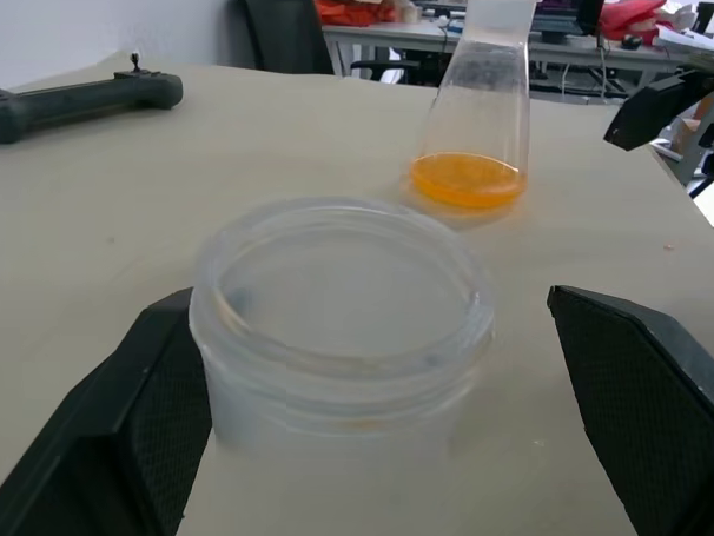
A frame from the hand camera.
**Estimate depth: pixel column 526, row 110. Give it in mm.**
362 mm

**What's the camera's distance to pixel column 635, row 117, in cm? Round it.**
21 cm

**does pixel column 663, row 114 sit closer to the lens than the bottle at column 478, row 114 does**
yep

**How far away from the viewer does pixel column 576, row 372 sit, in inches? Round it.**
4 in

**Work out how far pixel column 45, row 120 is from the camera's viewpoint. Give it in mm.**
478 mm

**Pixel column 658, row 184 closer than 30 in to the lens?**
yep

